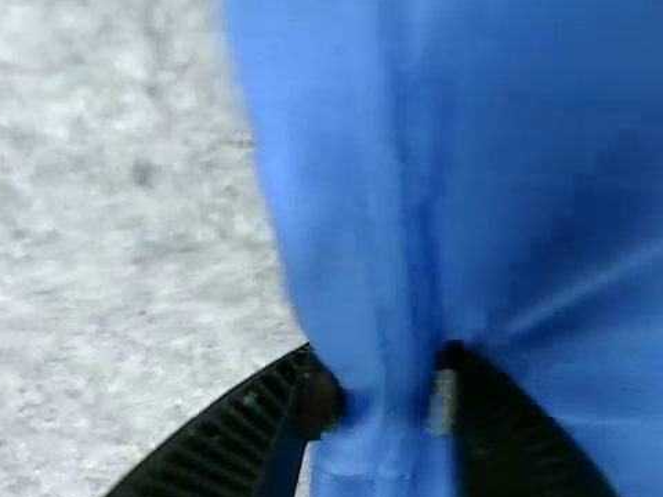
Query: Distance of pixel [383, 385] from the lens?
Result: Roughly 0.115 m.
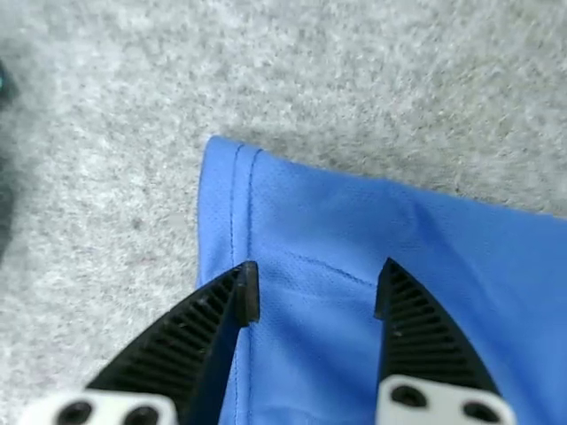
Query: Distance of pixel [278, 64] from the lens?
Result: Roughly 0.127 m.
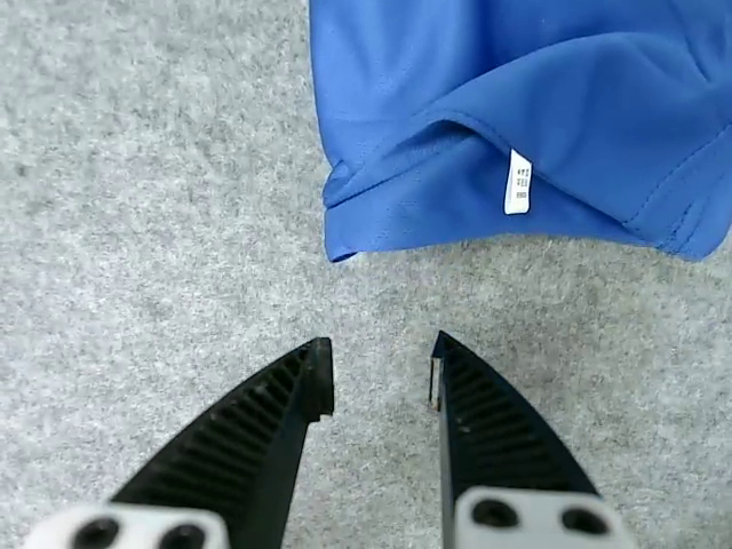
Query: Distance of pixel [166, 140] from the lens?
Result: Roughly 0.195 m.
